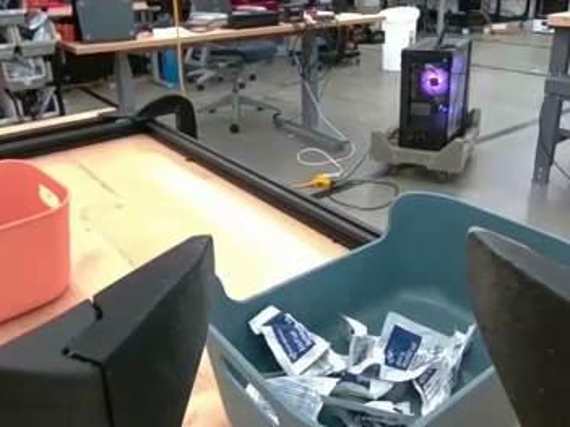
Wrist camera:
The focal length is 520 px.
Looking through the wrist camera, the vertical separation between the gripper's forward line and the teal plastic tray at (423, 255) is 5.5 inches down.
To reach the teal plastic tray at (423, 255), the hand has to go right.
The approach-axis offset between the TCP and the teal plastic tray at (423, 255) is 9.3 inches.
